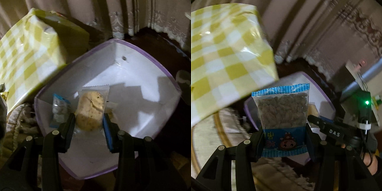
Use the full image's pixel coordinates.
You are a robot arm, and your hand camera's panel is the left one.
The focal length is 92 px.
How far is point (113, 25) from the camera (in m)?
0.716
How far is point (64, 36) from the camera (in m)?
0.334
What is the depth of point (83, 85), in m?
0.325
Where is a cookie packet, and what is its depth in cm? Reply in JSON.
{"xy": [92, 110], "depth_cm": 11.7}
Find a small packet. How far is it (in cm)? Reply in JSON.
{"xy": [59, 110], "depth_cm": 24.2}
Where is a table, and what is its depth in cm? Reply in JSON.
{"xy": [17, 62], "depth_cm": 31.2}
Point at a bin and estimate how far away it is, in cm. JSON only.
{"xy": [129, 83], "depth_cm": 28.4}
